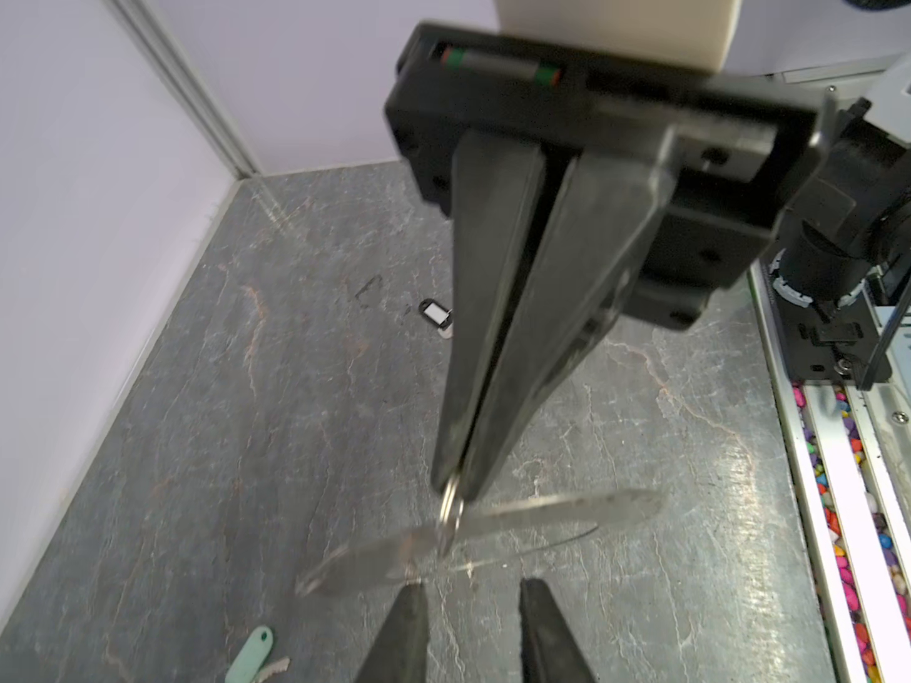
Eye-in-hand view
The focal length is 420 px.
what correction lines the end effector up with the green-tagged key near (244, 671)? horizontal and vertical
(Unit: cm)

Left 18.2 centimetres, then down 27.8 centimetres.

Along the direction of approach, how far does the green-tagged key near (244, 671) lie ahead of the tips? (Unit: cm)

14.2 centimetres.

